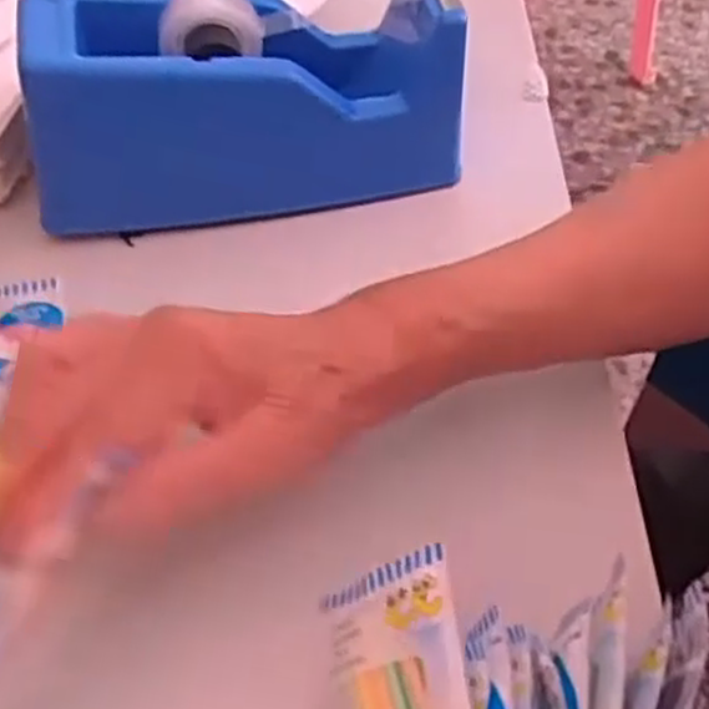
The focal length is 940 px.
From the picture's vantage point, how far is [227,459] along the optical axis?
0.956 feet

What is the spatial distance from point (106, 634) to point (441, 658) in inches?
6.68

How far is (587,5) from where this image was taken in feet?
5.450

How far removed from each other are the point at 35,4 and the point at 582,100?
122.9 centimetres

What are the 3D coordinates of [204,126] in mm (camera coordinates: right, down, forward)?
(-67, -102, 410)

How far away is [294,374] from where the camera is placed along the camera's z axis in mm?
298

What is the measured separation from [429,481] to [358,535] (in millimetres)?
38

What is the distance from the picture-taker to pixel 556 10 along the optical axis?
165.6cm

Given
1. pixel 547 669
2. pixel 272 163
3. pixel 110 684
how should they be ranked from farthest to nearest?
pixel 272 163 → pixel 110 684 → pixel 547 669

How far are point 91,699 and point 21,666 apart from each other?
3.1cm

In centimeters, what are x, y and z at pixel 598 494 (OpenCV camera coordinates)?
(9.9, 5.6, 39.5)

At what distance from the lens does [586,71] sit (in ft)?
5.063

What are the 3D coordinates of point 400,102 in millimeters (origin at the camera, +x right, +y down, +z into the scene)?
(21, -116, 427)

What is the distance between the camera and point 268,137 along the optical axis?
0.420m

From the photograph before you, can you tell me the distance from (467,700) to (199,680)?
15.5cm

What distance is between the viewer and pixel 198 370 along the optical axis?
0.284 m

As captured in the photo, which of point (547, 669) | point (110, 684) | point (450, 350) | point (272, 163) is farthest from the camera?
point (272, 163)

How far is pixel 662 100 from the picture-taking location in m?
1.506

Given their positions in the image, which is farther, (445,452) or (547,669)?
(445,452)

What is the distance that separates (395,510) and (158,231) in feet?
0.566

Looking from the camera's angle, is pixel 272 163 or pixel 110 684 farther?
pixel 272 163

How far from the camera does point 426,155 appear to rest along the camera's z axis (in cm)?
44.8
